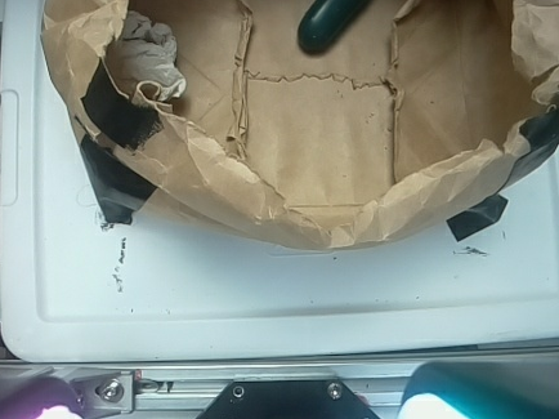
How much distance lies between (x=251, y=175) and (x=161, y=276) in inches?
5.31

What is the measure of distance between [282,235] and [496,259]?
189 mm

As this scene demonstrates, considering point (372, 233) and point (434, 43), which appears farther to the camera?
point (434, 43)

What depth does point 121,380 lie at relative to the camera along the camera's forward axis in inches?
9.77

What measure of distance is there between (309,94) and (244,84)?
0.044m

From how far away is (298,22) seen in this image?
0.301m

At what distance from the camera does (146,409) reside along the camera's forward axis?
248mm

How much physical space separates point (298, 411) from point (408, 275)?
0.365ft

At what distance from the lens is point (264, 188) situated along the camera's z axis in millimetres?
158

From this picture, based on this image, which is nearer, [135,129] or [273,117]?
[135,129]

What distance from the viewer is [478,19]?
295mm

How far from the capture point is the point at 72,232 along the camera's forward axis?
0.262 meters

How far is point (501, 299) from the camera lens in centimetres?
28.4

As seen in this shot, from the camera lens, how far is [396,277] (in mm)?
279

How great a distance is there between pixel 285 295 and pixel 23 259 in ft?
0.564

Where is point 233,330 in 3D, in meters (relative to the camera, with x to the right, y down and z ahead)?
(-0.028, 0.076, 0.262)

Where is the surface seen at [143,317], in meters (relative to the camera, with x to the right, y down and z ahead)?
(-0.085, 0.068, 0.257)

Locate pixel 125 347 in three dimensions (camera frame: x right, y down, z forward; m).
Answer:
(-0.096, 0.086, 0.253)

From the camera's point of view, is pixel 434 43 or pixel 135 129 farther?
pixel 434 43

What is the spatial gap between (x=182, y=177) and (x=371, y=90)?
0.181 metres

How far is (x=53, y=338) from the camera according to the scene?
0.249m
